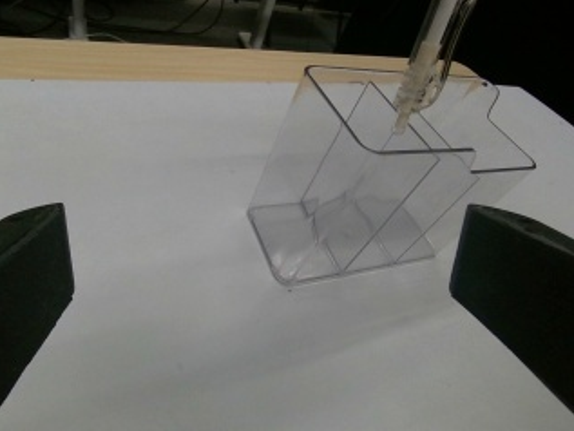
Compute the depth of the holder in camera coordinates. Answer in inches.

approx. 6.7 inches

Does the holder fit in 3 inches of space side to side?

no

